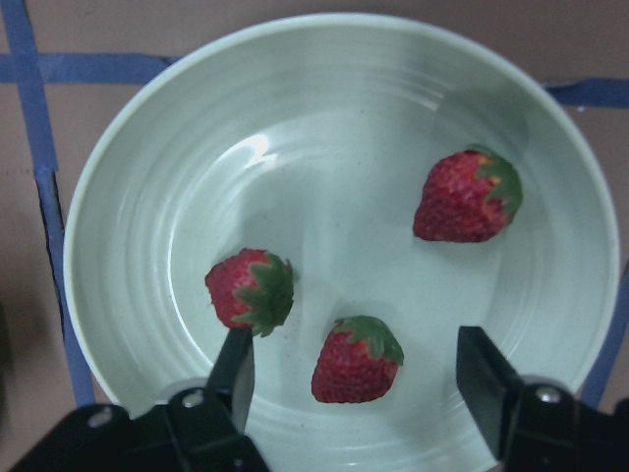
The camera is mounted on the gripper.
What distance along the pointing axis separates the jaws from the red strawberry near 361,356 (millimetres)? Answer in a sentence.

Along the gripper's pointing direction, the red strawberry near 361,356 lies ahead of the fingertips by 13 mm.

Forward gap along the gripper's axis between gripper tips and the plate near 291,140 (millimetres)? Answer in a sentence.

The forward distance from the fingertips along the gripper's pointing direction to the plate is 17 mm.

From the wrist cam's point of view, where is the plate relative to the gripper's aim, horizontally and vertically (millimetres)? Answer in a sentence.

Along its own axes, the gripper should go toward the plate by 23 mm left and 70 mm up.

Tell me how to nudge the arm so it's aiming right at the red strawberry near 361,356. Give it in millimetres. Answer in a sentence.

The lateral and vertical move bringing the gripper in line with the red strawberry near 361,356 is 3 mm right and 10 mm down.

